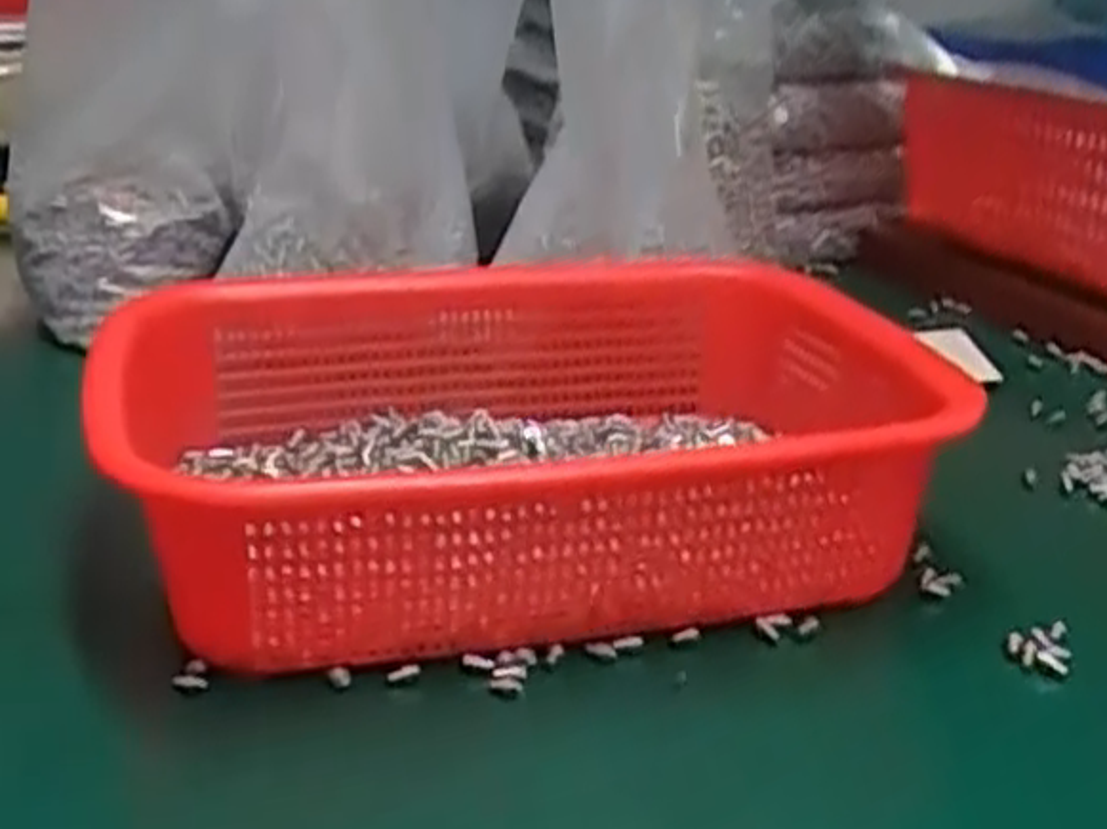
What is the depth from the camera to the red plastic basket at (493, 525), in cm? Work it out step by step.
Edge pixels: (87, 457), (984, 388)
Physical size across the view ≈ 33.1 cm
Size in pixels = √((984 - 87)² + (457 - 388)²) = 900 px
Focal length ≈ 1350 px
Distance from the camera = focal length × physical size / size in pixels = 1350 × 33.1 / 900 = 49.6 cm
